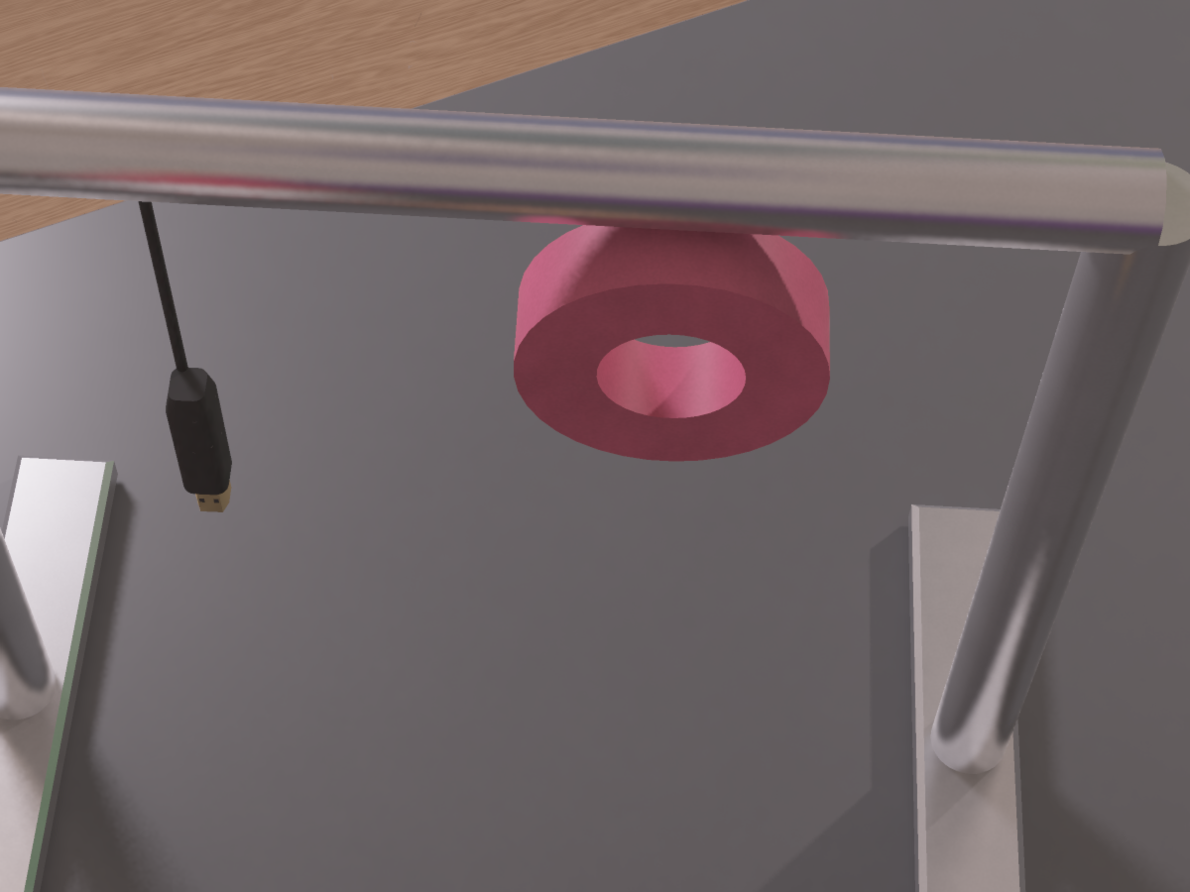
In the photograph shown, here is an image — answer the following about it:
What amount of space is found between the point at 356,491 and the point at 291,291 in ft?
0.265

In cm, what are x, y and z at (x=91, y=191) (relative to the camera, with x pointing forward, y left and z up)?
(48.7, 10.2, 5.1)

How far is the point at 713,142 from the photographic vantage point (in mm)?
481

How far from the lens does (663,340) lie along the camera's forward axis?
2.592ft

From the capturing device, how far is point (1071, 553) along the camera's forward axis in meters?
0.591

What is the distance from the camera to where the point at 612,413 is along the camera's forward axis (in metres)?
0.531

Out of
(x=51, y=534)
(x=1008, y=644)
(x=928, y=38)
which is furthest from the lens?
(x=928, y=38)

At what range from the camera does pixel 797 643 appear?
2.399ft

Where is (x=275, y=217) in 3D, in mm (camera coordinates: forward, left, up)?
(814, 108, 77)

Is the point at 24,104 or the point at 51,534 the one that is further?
the point at 51,534

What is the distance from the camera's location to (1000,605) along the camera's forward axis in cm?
61.6

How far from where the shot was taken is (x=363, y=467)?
0.762 m

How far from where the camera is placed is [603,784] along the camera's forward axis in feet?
2.314

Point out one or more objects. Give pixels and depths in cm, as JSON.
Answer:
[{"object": "plug", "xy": [199, 437], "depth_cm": 56.4}]

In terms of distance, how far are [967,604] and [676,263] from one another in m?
0.267

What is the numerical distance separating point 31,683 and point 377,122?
0.887 ft

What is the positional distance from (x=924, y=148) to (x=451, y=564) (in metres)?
0.300

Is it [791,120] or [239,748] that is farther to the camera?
[791,120]
